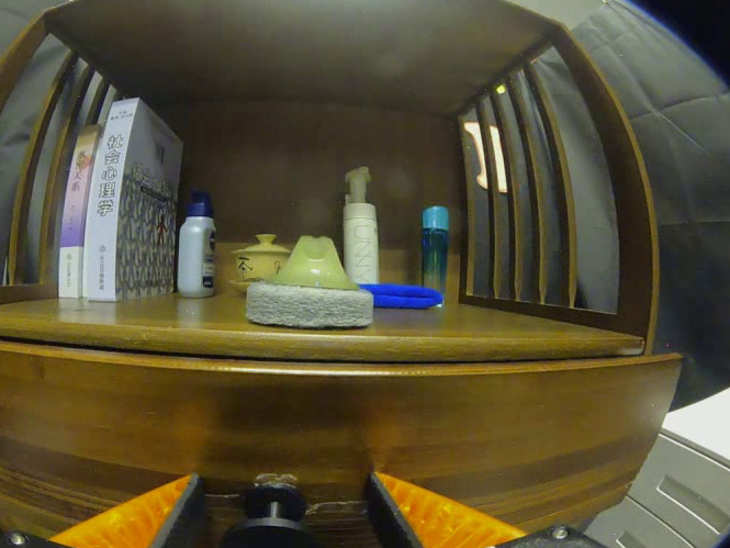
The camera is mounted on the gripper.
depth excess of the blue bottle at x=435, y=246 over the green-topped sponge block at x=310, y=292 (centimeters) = 27
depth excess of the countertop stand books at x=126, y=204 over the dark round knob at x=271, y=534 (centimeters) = 20
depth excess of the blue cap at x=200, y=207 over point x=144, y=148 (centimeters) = 6
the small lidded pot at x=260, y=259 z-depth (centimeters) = 38
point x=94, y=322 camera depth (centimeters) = 15
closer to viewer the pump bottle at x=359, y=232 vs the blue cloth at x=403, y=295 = blue cloth
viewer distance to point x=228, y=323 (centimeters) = 18
